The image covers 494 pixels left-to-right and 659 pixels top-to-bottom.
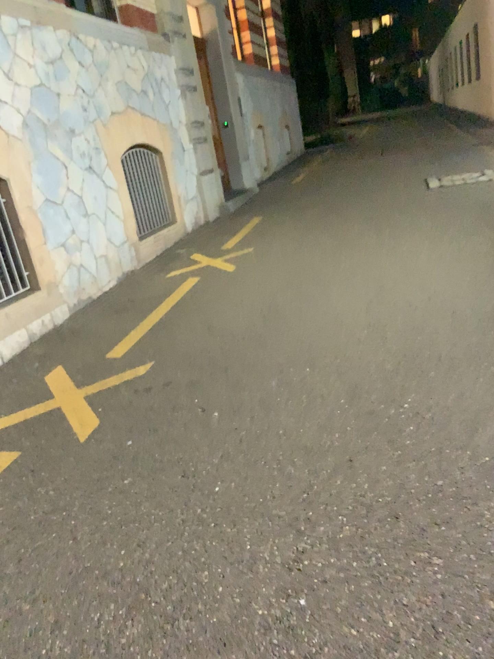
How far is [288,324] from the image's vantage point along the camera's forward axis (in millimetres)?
4098

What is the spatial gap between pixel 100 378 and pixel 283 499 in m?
1.89

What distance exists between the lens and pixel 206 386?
11.1 ft

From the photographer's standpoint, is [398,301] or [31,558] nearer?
[31,558]

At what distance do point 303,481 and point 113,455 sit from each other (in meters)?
1.04

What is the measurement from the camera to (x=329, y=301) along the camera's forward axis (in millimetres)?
4414

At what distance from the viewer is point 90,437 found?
3.04 meters

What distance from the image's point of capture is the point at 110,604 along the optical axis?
191 cm

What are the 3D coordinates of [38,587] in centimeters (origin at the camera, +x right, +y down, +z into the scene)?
(-77, 98, 205)

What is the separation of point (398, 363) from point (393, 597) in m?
1.65

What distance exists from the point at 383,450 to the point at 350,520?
18.6 inches

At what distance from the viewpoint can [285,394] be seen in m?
3.11

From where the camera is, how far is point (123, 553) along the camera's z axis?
213 centimetres

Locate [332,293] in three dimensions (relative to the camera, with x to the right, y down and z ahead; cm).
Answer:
(71, -24, 457)

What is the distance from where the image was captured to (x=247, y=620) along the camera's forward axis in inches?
68.8

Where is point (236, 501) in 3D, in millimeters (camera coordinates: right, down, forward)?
(-38, 753, 2307)

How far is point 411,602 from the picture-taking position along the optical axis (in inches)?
67.6

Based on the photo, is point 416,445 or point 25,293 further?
point 25,293

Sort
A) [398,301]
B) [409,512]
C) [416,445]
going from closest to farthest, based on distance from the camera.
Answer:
[409,512] → [416,445] → [398,301]

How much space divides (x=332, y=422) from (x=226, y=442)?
0.54m

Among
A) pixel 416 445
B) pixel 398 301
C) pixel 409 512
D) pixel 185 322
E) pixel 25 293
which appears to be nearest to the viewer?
pixel 409 512

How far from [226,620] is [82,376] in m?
2.42
